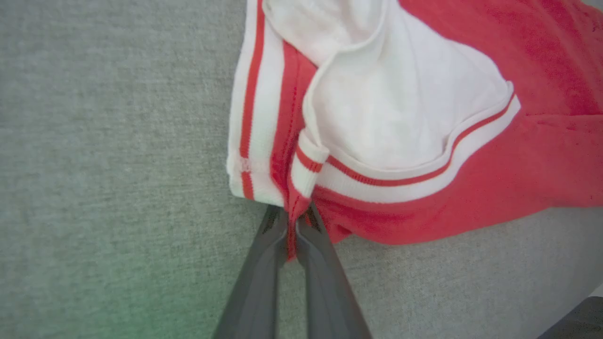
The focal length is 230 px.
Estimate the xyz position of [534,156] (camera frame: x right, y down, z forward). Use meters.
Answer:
(0.152, -0.004, 0.144)

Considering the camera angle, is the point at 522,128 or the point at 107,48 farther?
the point at 522,128

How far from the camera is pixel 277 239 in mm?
72

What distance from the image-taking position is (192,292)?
0.083 meters

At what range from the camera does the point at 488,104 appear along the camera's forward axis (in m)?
0.118

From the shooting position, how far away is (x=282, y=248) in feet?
0.238

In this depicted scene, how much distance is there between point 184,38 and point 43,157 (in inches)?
2.52

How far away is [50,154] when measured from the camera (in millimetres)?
73

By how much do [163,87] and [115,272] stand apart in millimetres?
67

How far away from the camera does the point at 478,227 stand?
130 millimetres

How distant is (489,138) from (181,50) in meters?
0.151

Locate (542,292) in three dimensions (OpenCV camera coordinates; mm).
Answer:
(177, 94, 158)

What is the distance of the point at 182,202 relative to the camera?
83mm

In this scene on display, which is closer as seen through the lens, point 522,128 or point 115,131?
point 115,131

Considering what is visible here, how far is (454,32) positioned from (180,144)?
0.165 meters

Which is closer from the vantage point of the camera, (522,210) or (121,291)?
(121,291)

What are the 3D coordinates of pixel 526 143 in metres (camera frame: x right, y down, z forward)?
(0.146, -0.012, 0.143)

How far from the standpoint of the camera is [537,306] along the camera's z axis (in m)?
0.155

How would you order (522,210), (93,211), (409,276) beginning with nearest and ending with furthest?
(93,211) < (409,276) < (522,210)

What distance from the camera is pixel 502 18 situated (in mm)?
159

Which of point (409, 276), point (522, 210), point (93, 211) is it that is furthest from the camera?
point (522, 210)

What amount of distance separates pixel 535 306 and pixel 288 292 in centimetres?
18.9

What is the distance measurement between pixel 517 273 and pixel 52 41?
10.51 inches
